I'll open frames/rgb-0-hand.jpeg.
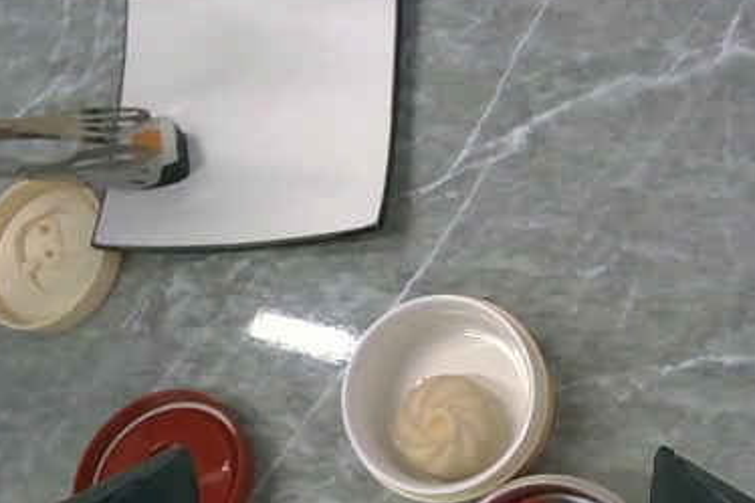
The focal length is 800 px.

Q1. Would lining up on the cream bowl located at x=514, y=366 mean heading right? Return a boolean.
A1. true

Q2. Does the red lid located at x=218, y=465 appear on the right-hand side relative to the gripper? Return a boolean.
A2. false

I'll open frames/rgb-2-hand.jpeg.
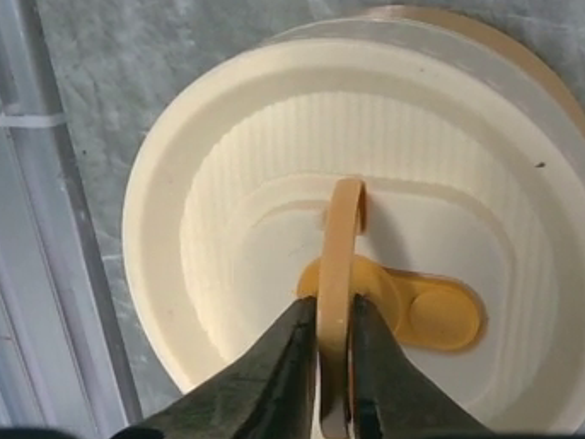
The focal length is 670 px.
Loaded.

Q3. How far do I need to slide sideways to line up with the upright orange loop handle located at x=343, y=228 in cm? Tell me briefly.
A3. That's 0.3 centimeters right.

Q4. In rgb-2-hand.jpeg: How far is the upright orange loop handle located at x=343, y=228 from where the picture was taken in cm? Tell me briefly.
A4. About 13.5 centimeters from the camera.

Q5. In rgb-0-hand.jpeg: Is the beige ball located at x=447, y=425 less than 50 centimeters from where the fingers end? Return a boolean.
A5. true

